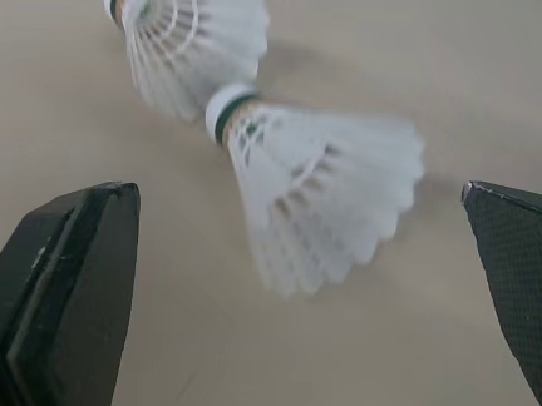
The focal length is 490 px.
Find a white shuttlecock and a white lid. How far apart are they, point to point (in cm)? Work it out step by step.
White shuttlecock: at (195, 21), depth ≈ 20.8 cm
White lid: at (231, 93), depth ≈ 19.6 cm
Gap across the image ≈ 3.6 cm
Depth gap = 20.8 − 19.6 = 1.2 cm
Total distance = √(gap across the image² + depth gap²) = √(3.6² + 1.2²) = 3.8 cm
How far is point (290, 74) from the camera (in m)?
0.218
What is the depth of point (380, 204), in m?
0.160
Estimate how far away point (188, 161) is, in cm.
18.0
